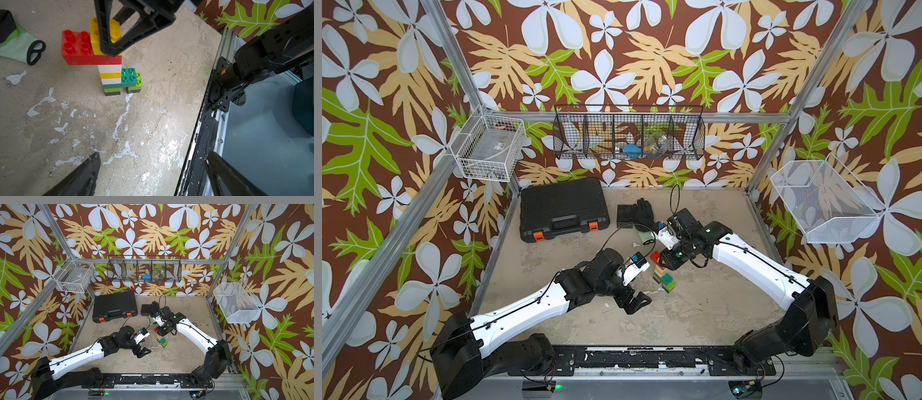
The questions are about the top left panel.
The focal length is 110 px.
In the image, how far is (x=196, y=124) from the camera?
0.993ft

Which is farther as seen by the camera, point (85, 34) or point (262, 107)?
point (262, 107)

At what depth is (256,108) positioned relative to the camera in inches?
15.52

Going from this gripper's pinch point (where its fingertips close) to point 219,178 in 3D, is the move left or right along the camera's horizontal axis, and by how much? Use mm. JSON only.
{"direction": "right", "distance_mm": 48}

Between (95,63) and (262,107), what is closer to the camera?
(95,63)

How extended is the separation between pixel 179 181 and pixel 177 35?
41.0 cm

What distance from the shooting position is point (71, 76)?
23.9 cm

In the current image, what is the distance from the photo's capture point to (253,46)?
0.26 meters

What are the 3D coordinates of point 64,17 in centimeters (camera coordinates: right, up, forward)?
(-23.2, 18.8, 27.9)

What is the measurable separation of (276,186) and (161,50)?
0.50 metres

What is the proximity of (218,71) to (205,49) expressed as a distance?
101 millimetres

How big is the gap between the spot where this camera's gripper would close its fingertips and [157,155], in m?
0.17

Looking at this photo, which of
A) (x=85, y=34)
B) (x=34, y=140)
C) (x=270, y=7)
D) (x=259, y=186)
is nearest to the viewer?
(x=85, y=34)

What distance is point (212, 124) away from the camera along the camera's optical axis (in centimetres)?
31.3

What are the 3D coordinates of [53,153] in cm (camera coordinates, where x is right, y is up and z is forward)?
(-17.8, -9.3, 19.1)

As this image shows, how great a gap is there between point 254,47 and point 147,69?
0.26 meters

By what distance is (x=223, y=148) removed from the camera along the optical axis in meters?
0.30

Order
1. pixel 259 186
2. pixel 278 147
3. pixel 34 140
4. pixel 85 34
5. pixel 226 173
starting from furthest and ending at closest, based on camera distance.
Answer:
pixel 278 147, pixel 259 186, pixel 34 140, pixel 85 34, pixel 226 173

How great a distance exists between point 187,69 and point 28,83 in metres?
0.38

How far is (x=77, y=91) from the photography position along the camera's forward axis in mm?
234

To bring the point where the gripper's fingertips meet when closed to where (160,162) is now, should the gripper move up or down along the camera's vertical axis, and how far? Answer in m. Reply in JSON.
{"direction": "down", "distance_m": 0.085}

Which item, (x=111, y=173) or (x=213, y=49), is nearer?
(x=111, y=173)

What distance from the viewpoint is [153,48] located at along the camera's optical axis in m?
0.34

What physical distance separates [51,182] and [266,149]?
0.55m

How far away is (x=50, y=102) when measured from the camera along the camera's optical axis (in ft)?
0.70

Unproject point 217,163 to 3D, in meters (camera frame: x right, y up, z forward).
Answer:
(0.047, -0.048, 0.083)

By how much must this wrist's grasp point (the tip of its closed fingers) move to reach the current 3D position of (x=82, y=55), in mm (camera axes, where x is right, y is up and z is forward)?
(-83, 94, 30)
